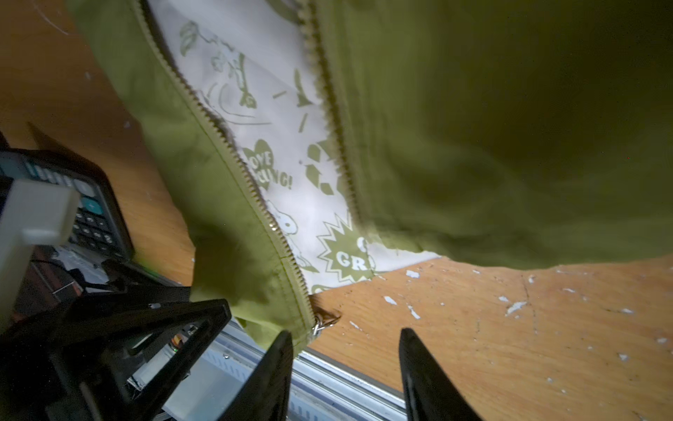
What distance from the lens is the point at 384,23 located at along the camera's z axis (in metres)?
0.071

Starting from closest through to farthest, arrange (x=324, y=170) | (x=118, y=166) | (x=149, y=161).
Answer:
(x=324, y=170), (x=149, y=161), (x=118, y=166)

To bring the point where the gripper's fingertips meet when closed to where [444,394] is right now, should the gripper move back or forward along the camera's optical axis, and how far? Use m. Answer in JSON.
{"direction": "back", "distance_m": 0.032}

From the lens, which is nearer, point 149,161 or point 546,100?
point 546,100

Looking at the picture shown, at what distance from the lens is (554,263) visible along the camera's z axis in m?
0.095

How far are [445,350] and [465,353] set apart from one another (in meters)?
0.012

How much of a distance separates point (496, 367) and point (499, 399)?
2.9cm

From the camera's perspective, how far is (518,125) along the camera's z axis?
0.075m

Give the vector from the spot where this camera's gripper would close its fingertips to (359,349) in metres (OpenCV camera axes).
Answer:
(0.015, 0.062, 0.105)

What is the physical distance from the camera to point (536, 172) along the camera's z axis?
3.04 inches

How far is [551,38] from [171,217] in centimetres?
29.4

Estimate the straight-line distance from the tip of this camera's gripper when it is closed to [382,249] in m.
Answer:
0.051

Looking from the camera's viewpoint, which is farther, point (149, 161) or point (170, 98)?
point (149, 161)

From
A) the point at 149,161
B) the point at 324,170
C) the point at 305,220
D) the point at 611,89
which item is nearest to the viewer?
the point at 611,89

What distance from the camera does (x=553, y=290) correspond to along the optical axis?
116mm

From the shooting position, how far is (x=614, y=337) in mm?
114

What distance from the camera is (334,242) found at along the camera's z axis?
14.4cm

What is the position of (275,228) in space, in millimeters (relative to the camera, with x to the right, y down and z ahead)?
(-48, 14, 167)

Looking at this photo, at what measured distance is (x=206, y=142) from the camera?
0.154 metres

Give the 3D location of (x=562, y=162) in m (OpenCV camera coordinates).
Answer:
(0.070, -0.014, 0.074)

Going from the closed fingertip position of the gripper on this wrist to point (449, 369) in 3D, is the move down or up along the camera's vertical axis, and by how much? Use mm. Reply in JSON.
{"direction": "down", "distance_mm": 58}

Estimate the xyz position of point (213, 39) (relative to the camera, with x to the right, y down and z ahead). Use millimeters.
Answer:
(-68, -82, 123)

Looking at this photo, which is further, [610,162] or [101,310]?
[101,310]

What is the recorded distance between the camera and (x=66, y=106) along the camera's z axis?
229mm

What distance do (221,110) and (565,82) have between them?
159 millimetres

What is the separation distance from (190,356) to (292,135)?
13.8cm

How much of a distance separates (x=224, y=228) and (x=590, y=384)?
24.5 centimetres
